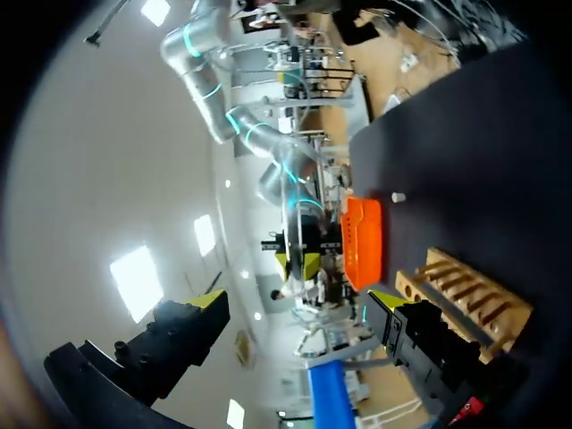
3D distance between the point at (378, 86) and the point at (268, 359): 20 feet
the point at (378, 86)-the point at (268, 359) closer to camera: the point at (378, 86)
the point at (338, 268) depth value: 17 feet
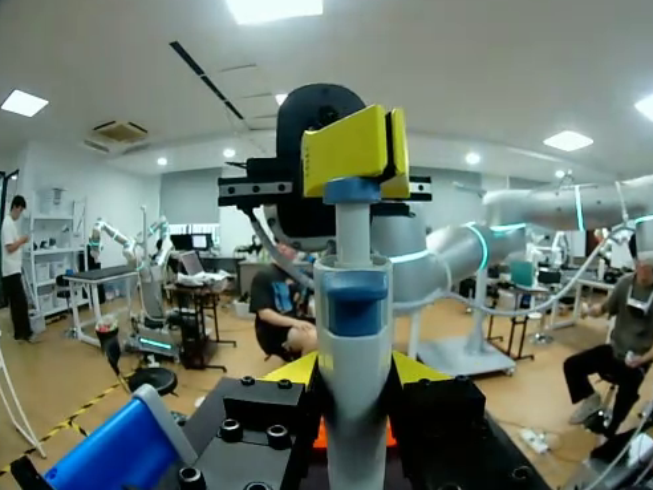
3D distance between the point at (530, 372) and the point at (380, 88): 10 feet
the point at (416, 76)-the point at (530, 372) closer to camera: the point at (530, 372)
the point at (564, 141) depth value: 9 feet
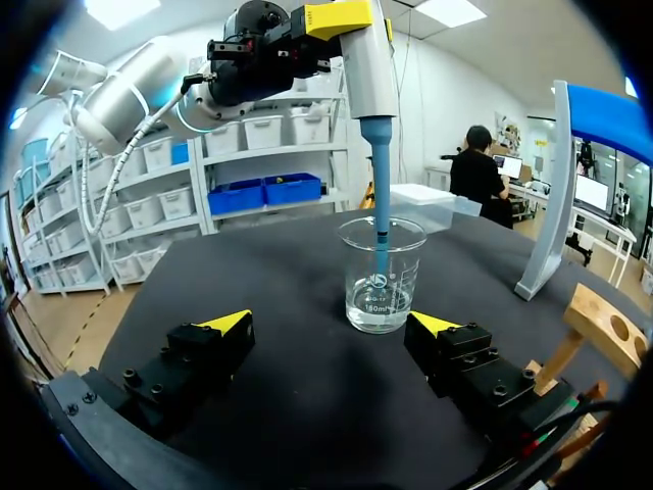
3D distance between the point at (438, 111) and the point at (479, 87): 5 feet
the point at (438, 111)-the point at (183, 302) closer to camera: the point at (183, 302)
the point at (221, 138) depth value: 4 feet
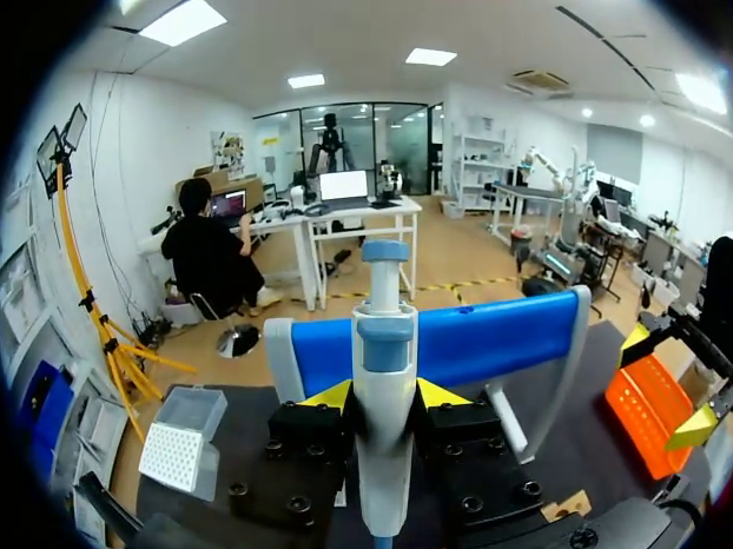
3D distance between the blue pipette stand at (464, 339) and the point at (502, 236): 11 feet
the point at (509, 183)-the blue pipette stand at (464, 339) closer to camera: the blue pipette stand at (464, 339)
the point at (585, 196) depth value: 6 feet
